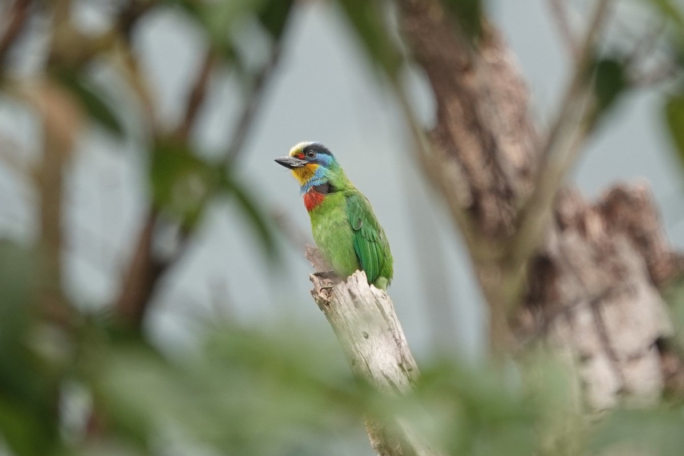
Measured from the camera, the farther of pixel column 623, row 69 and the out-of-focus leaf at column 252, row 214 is pixel column 623, row 69.
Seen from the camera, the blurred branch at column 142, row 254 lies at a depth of 1.41 metres.
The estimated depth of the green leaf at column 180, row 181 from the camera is 1.27 metres.
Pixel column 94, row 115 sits 1.36 metres from the camera.
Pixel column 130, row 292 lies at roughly 1.40 metres from the camera.
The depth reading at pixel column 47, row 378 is 1.13 metres.
